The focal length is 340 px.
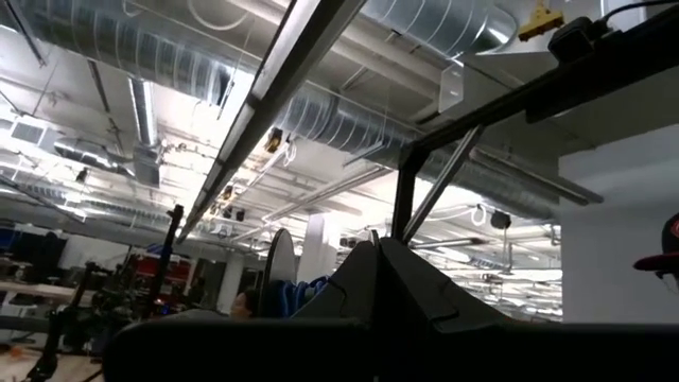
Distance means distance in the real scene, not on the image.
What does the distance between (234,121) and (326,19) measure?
1264 mm

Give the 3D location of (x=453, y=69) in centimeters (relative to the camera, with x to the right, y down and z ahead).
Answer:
(68.8, -76.4, 210.4)

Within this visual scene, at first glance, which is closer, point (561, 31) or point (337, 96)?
point (561, 31)

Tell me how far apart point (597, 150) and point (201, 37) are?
11.697 ft

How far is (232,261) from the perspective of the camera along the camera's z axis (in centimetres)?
541.4

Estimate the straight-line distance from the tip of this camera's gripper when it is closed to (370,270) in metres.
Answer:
0.029

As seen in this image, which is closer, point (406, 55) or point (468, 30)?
point (468, 30)

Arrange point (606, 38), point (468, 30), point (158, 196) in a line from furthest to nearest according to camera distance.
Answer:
point (158, 196)
point (468, 30)
point (606, 38)

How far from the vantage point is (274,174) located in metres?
4.796

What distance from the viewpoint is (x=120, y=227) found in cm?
522.2

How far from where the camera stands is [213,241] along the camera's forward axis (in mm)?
5432

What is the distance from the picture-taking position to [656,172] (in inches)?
109.29

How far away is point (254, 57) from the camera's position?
246.0 cm

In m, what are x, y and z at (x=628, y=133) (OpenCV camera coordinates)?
(2.437, -0.514, 2.883)

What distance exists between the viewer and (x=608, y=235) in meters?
3.022

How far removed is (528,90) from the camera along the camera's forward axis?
1.818 feet

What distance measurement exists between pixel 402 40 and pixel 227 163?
5.532ft

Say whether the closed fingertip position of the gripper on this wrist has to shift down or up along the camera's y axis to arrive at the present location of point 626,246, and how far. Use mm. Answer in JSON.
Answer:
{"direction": "down", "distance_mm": 429}

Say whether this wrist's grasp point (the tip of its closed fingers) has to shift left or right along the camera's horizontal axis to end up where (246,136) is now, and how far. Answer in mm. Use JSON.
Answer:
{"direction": "left", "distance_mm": 650}

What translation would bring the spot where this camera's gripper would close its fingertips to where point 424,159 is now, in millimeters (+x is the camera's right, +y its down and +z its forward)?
(192, -102, 726)

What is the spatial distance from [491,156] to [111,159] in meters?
4.635

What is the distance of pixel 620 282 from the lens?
2.852m

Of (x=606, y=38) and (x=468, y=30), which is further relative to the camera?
(x=468, y=30)

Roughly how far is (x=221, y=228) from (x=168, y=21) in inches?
150.23

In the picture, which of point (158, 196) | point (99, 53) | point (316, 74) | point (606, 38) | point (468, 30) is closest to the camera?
point (606, 38)

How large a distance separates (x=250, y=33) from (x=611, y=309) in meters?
3.593

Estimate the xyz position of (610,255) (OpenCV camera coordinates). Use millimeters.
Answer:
(2350, 537, 2968)
